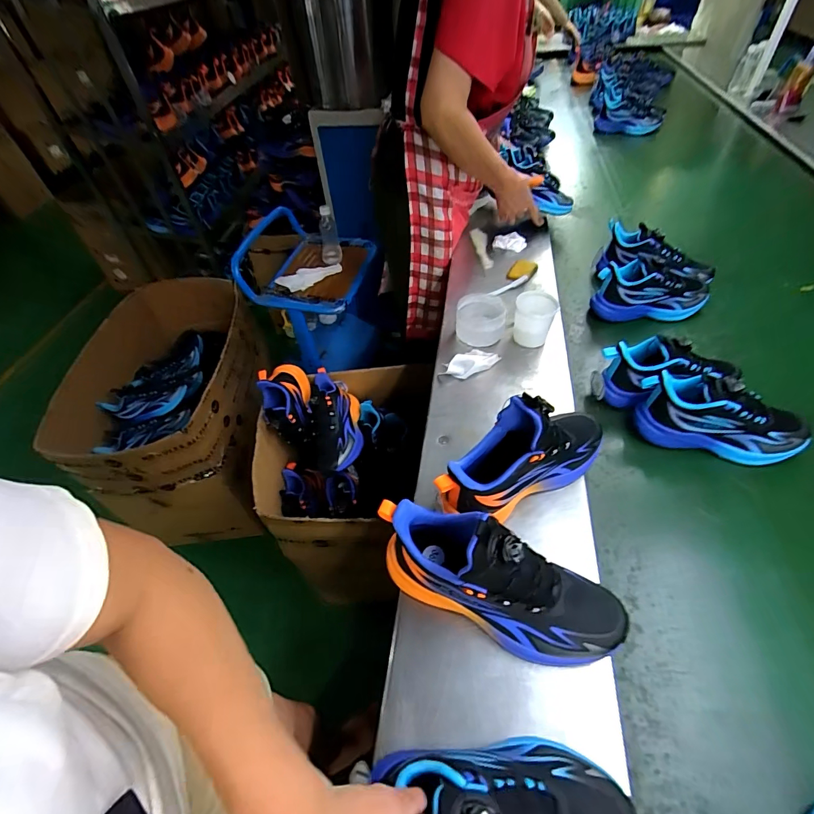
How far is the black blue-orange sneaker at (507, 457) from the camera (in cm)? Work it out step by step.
Opposite edges: (548, 402), (446, 512)
Actual size parallel to the image plane: about 19.4 cm
Size in pixels = sqrt((548 - 446)^2 + (512 - 402)^2) = 150 px
Focal length: about 410 px
Distance from the camera = focal length * actual size / size in pixels = 410 * 19.4 / 150 = 53.0 cm
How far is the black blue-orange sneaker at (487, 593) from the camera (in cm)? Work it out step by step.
Opposite edges: (378, 508), (620, 644)
Actual size parallel to the image plane: about 29.7 cm
Size in pixels = sqrt((620 - 378)^2 + (644 - 508)^2) = 278 px
Distance from the camera = focal length * actual size / size in pixels = 410 * 29.7 / 278 = 43.8 cm
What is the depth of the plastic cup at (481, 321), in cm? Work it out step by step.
Opposite edges: (480, 293), (480, 348)
Actual size parallel to the image plane: about 10.6 cm
Size in pixels = 348 - 293 = 55 px
Distance from the camera = focal length * actual size / size in pixels = 410 * 10.6 / 55 = 79.0 cm
